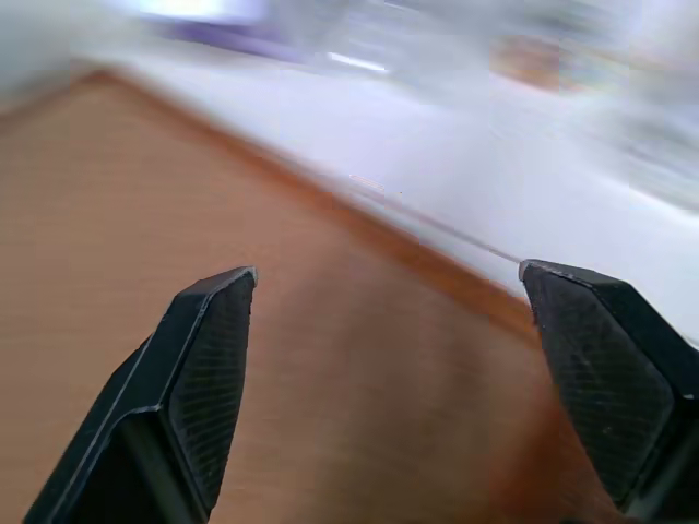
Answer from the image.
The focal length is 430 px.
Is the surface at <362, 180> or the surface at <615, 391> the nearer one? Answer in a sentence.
The surface at <615, 391> is closest.
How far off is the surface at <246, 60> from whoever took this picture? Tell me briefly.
About 13.7 inches.
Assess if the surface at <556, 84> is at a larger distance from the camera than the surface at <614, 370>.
Yes.
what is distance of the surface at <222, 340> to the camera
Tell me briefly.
Somewhere near 3.0 inches.
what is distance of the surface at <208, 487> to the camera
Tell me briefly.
Estimated at 2.7 inches.
